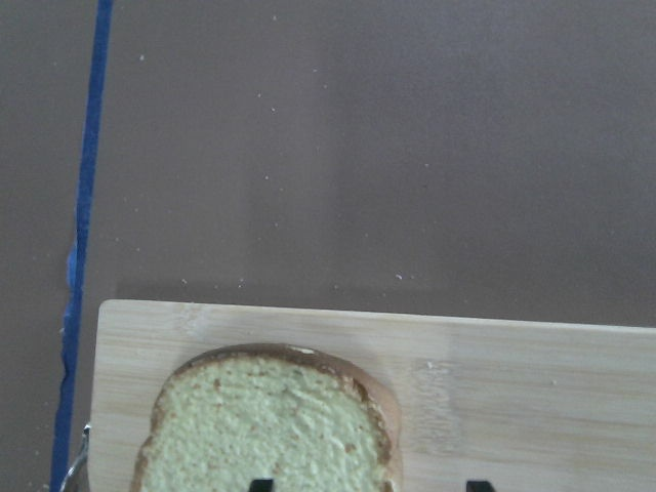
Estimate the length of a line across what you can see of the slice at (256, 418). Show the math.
Physical size ≈ 10.5 cm
Edge pixels: (152, 418), (399, 418)
Size in the image = 399 − 152 = 247 px
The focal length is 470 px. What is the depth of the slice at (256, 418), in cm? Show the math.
Distance from the camera = focal length × physical size / size in the image = 470 × 10.5 / 247 = 20.0 cm
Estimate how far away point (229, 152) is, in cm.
24.5
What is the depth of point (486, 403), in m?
0.194
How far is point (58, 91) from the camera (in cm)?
27.1
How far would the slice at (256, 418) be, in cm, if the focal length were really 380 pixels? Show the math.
Distance from the camera = focal length × physical size / size in the image = 380 × 10.5 / 247 = 16.2 cm
